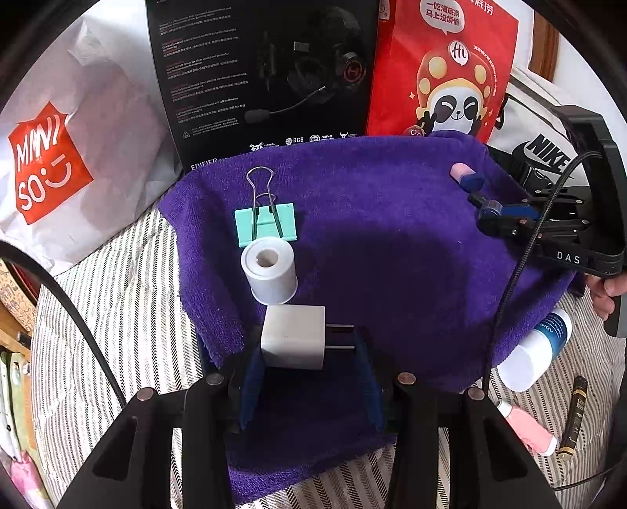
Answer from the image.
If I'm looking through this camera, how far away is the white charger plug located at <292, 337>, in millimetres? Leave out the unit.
103
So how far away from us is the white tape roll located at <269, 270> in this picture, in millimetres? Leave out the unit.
121
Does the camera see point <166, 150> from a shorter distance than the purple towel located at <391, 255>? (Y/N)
N
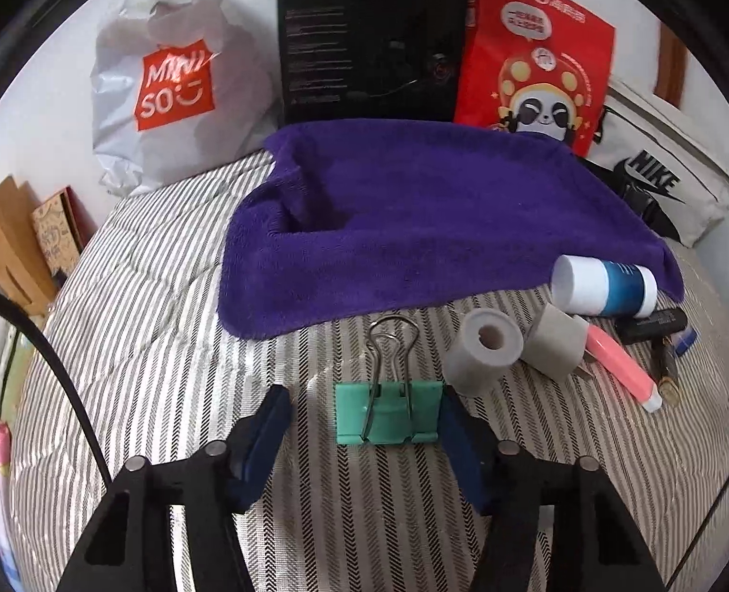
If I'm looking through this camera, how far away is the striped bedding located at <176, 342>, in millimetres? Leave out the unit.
136
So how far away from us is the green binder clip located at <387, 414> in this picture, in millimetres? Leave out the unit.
107
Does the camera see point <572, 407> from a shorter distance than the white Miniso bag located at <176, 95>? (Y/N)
Y
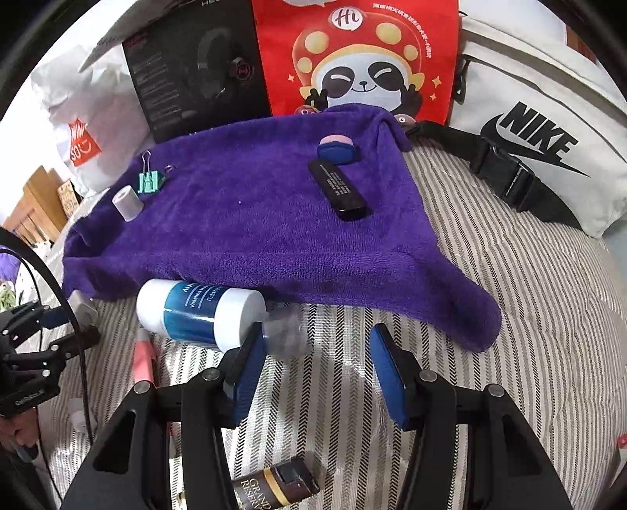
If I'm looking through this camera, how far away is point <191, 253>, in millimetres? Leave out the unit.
123
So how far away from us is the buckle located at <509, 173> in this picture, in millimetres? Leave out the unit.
165
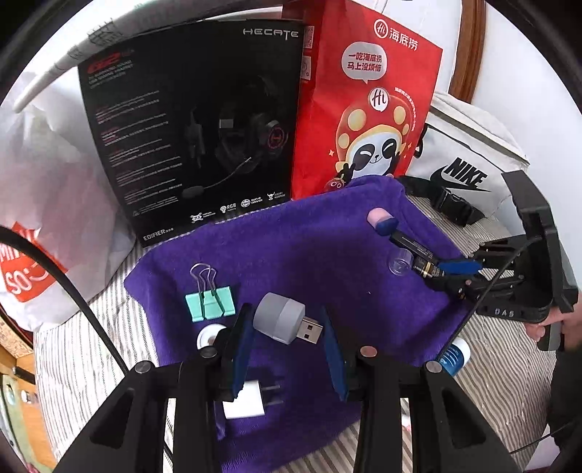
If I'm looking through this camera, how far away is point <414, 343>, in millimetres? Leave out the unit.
183
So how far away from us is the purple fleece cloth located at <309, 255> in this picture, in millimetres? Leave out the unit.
242
